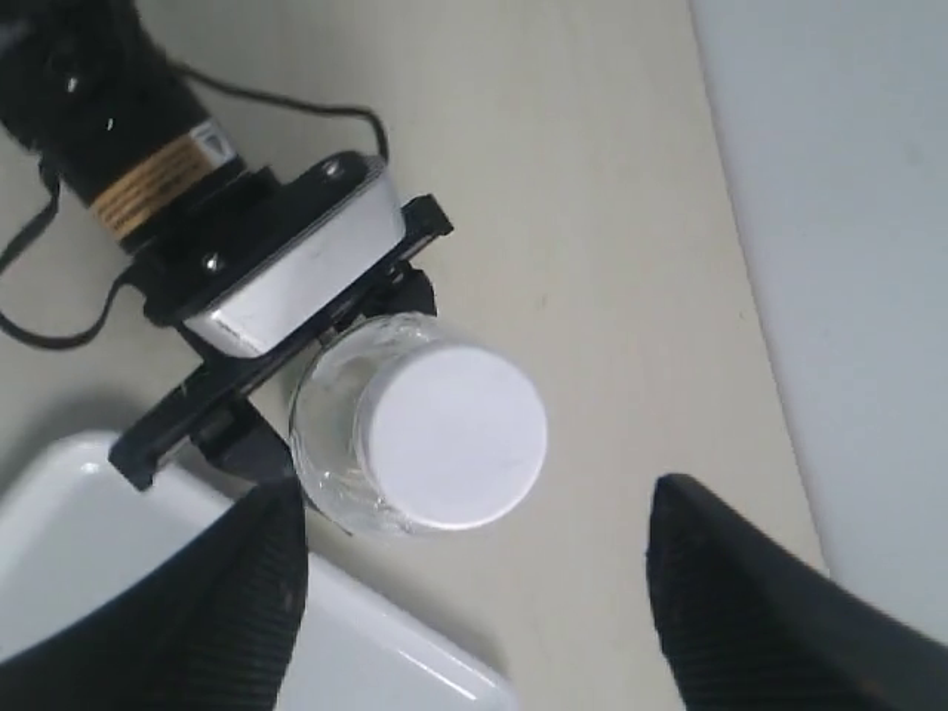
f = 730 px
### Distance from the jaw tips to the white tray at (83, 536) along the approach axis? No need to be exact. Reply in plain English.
The white tray is 17 centimetres ahead.

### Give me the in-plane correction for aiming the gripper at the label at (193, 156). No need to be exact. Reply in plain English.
Just 10 centimetres left and 4 centimetres up.

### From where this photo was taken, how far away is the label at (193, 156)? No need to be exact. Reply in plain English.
It's 26 centimetres away.

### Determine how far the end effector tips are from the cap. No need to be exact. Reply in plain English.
The gap is 4 centimetres.

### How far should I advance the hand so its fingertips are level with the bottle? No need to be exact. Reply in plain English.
About 4 centimetres.

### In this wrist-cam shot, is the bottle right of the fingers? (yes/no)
no

